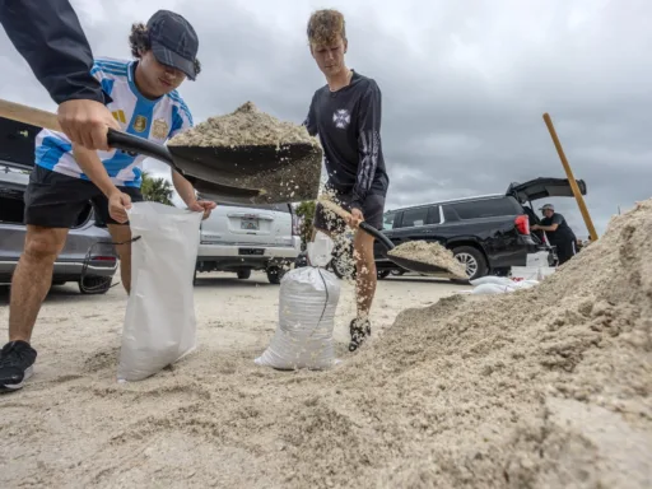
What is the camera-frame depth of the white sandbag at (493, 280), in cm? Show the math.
Edges: (470, 281), (512, 280)
Physical span across the view ~ 31.4 cm
Apparent span = sqrt((512 - 470)**2 + (281 - 280)**2) = 42 px
Focal length ~ 400 px
Distance from the camera = focal length * physical span / apparent span = 400 * 31.4 / 42 = 299.0 cm
